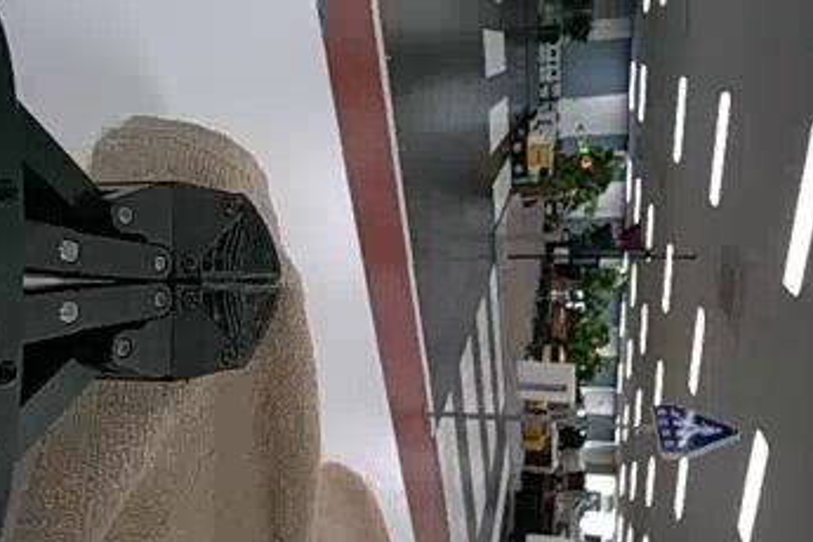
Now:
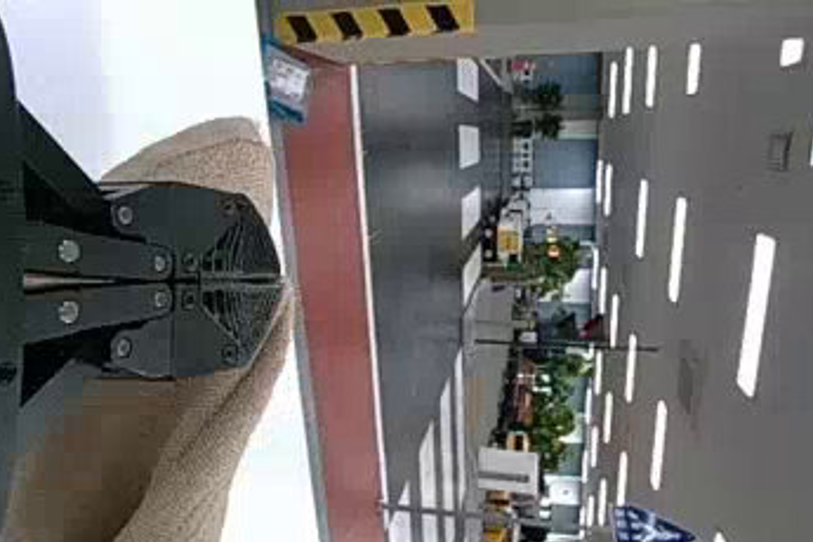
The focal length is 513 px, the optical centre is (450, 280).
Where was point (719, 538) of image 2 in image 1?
[759, 434]
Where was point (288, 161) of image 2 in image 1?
hidden
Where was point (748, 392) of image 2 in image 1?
[794, 292]
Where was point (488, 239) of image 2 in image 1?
[518, 153]
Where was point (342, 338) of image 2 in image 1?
[379, 252]
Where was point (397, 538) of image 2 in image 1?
[443, 443]
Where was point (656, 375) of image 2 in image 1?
[694, 283]
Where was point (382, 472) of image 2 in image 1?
[427, 383]
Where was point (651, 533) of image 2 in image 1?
[693, 429]
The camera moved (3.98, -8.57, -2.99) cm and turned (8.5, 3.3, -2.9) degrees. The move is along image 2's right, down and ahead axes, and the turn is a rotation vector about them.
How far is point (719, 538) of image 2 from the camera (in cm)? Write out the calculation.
Same point in image 1: (759, 434)
Lens distortion: small
Corrected for the turn = (759, 434) rotated by (-8.5, -3.3, 2.9) degrees = (727, 530)
Parallax in x = 727 - 719 = 8 px, too small to triangulate
Depth ~ 459.7 cm
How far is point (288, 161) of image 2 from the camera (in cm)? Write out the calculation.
Same point in image 1: hidden, so can't triangulate
Depth ~ 225.4 cm
